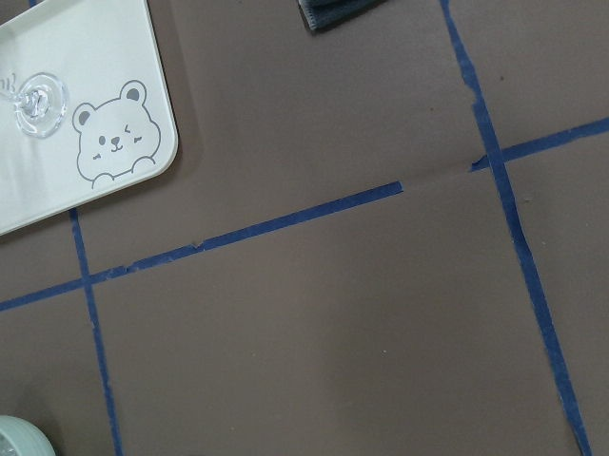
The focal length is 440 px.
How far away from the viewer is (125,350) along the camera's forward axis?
0.430 meters

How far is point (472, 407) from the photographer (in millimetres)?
332

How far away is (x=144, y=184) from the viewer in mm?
431

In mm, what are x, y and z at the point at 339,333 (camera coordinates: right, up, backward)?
(28, -89, -366)

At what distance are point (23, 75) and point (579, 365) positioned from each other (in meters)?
0.598

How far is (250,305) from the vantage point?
391mm

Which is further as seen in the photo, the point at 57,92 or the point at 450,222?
the point at 57,92

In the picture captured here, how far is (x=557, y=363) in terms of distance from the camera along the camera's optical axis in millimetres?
316

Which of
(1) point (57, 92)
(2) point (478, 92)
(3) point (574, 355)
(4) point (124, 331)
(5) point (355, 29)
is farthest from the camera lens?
(1) point (57, 92)

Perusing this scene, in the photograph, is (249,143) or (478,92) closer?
(478,92)

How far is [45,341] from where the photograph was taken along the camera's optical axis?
1.512 ft

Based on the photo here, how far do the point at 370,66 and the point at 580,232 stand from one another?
20.5 cm

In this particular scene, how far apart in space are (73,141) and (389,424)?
41.0 centimetres

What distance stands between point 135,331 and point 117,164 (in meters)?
0.165

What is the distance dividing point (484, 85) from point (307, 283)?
212 millimetres

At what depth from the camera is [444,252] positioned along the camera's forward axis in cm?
34.3

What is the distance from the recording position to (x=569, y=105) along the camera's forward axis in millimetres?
320

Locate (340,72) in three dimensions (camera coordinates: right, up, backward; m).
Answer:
(0.029, 0.131, -0.375)

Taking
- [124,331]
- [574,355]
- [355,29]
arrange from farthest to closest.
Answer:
[124,331] → [355,29] → [574,355]

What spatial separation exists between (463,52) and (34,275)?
0.471 m

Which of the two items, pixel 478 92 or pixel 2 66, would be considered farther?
pixel 2 66

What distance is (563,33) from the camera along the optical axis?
32.4 cm

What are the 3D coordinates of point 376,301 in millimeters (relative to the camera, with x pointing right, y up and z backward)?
(57, -61, -358)
